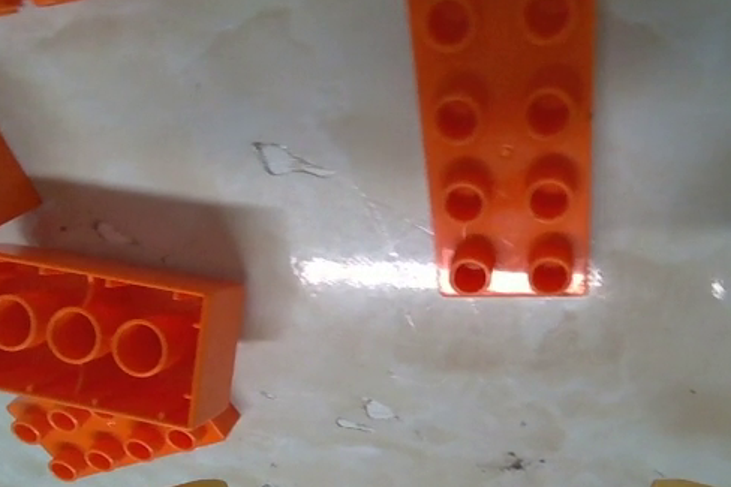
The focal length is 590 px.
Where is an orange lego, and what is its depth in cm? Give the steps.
Pixel: (504, 33)
Edge pixels: (423, 128), (591, 125)
Size in pixels = sqrt((591 - 423)^2 + (128 - 125)^2) = 168 px
Actual size: about 3.0 cm
Distance = focal length * actual size / size in pixels = 590 * 3.0 / 168 = 10.5 cm
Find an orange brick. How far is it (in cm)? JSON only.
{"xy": [87, 444], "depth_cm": 17.5}
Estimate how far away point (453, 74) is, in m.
0.104
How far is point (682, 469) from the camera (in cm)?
15.6
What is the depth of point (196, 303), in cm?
13.5
